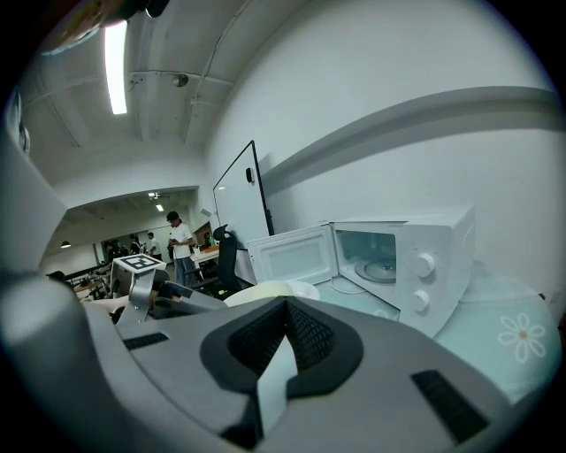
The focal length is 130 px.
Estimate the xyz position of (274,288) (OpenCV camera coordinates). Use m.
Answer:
(-0.017, 0.100, 0.209)

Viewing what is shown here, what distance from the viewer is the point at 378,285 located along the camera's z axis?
368 millimetres

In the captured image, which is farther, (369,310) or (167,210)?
(167,210)

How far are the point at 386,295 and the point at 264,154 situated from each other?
4.049 ft

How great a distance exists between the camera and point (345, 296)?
429 mm

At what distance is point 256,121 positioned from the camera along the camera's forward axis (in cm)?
106.8

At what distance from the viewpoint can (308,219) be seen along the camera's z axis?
1.07 m

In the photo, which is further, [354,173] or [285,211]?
[285,211]

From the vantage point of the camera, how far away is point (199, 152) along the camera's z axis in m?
2.40

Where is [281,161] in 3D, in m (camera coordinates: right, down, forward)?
(-0.024, -0.506, 0.955)

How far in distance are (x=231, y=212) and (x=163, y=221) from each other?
4722mm

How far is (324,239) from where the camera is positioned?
54.3 centimetres

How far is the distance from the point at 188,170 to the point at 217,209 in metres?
1.45

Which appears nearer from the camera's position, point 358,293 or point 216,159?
point 358,293

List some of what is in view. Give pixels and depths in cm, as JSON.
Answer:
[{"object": "microwave", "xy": [402, 257], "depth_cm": 24.7}, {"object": "plate", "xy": [270, 291], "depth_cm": 20.5}]

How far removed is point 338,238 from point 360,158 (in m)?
0.54

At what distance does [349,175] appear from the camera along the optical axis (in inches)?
30.19

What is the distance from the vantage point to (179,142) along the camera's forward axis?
2.12m
